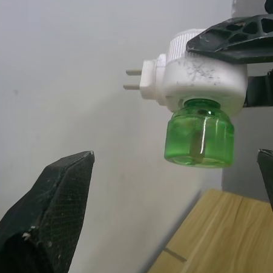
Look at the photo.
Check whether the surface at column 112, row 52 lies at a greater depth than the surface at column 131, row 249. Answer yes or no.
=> No
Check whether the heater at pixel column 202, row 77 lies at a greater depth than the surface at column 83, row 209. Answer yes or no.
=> Yes
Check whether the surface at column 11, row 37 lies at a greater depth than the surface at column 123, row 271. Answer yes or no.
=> No
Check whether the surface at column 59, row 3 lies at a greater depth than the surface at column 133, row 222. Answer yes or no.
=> No
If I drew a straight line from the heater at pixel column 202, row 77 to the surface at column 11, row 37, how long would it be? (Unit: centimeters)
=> 15.2
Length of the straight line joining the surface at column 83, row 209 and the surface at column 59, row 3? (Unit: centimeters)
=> 19.8
